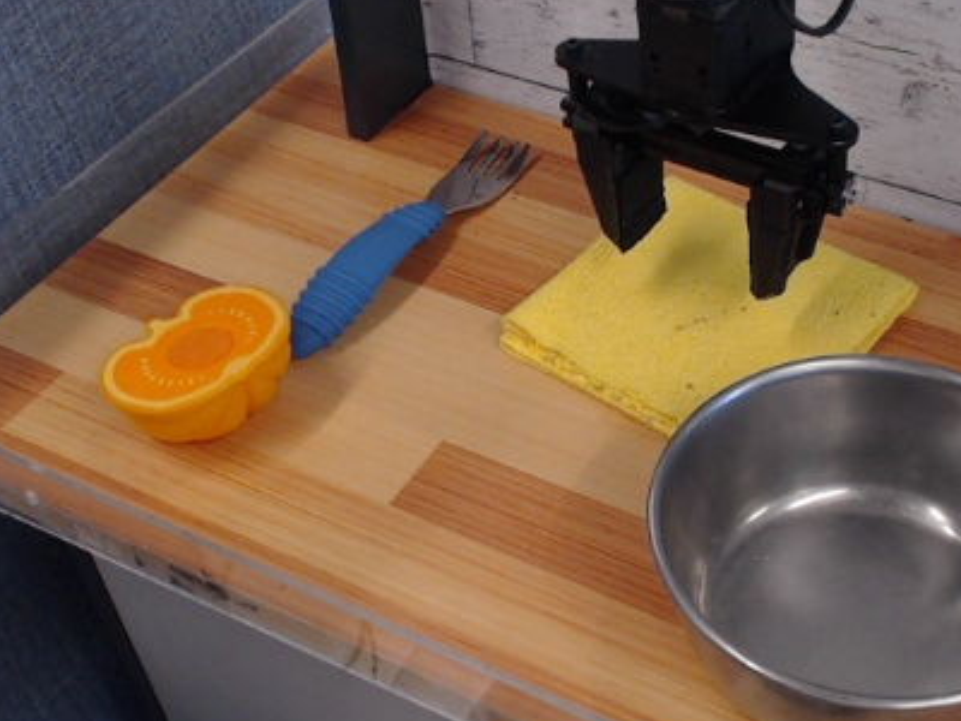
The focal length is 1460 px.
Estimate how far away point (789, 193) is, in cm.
43.3
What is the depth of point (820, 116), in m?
0.429
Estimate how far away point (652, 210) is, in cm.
50.4
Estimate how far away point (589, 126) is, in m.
0.463
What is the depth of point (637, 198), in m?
0.492
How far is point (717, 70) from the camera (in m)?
0.422
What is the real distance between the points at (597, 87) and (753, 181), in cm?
6.4
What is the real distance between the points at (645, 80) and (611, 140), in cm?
3.0
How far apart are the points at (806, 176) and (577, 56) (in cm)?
8.4
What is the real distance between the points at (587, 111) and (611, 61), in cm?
1.8
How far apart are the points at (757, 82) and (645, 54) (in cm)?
3.7
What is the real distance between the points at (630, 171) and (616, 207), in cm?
1.3
